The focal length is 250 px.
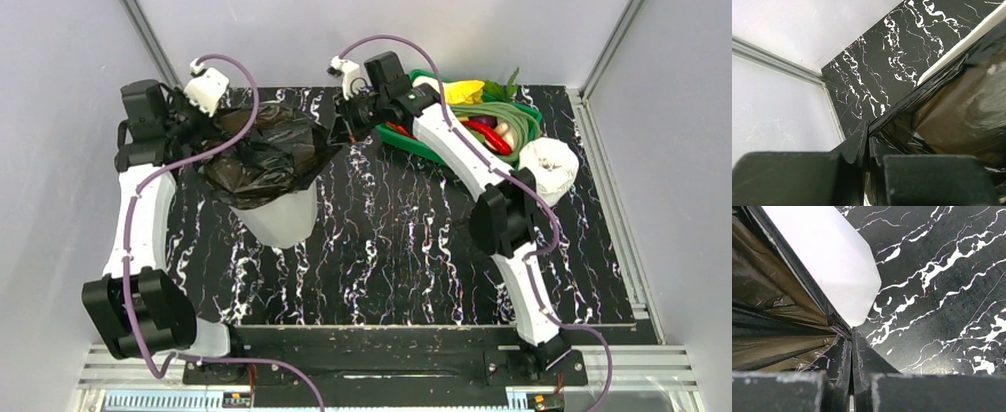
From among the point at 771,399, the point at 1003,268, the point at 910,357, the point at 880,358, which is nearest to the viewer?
the point at 771,399

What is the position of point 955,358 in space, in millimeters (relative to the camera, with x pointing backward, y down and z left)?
(-306, 60, -105)

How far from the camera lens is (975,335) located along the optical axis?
11.80 inches

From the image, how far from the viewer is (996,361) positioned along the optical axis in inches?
11.42

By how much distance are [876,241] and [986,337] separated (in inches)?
7.53

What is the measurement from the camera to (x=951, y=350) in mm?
309

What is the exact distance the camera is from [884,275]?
347 mm

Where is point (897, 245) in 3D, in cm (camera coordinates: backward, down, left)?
(-34.2, -8.8, -4.0)

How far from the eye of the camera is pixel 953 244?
315 millimetres

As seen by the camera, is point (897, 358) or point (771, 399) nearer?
point (771, 399)

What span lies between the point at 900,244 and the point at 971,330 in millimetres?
144

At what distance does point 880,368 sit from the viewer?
86 mm

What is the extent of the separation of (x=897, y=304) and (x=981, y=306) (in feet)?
0.338

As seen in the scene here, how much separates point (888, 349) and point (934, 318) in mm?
75

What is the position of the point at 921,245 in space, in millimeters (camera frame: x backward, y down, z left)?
(-330, -85, -70)

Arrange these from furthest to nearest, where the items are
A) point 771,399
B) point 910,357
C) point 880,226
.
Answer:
1. point 880,226
2. point 910,357
3. point 771,399

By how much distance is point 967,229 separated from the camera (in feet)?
1.016

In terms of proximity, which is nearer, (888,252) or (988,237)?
(988,237)

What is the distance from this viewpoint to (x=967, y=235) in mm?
309

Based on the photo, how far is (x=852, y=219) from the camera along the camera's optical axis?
1.218 feet

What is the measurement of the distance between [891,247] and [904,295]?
7.1 centimetres

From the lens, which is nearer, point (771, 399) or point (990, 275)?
point (771, 399)

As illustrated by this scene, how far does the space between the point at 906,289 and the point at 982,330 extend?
0.343 feet
